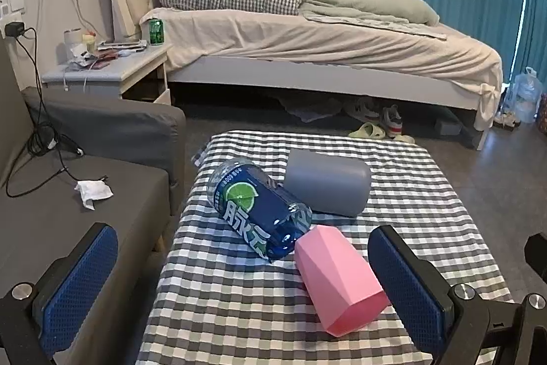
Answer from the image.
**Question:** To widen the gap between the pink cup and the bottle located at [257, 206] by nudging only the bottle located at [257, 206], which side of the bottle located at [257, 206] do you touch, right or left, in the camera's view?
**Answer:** Right

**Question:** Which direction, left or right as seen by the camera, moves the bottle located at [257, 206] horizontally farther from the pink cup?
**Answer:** Left

